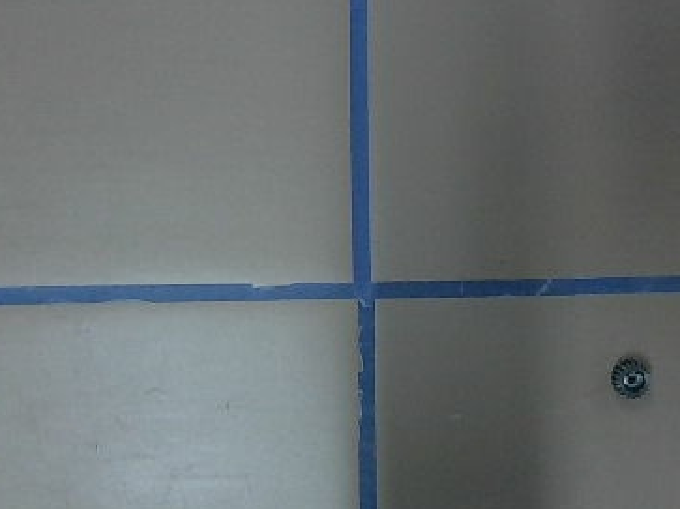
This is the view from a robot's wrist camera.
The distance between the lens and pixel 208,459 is 49.6 cm.
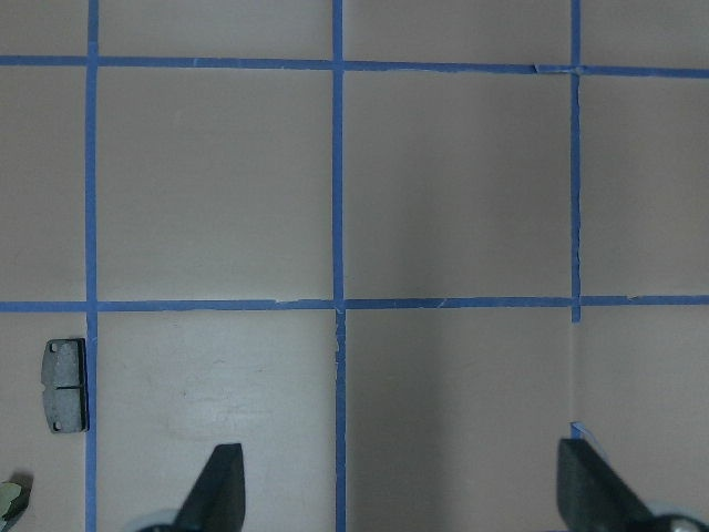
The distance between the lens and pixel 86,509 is 49.2 cm.
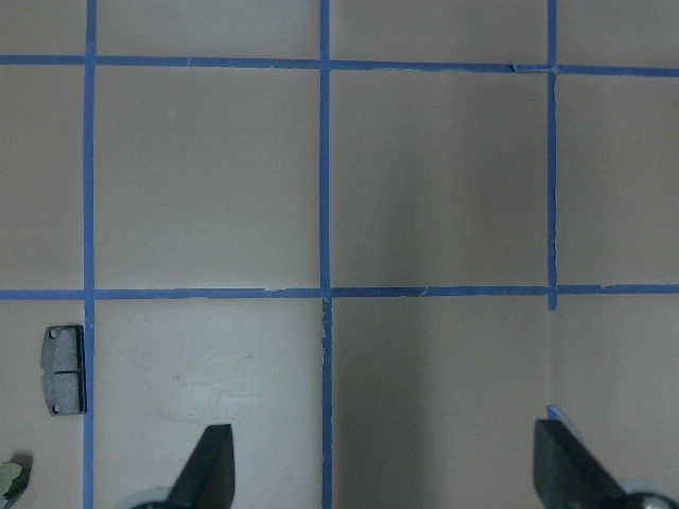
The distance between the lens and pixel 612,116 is 53.2 cm.
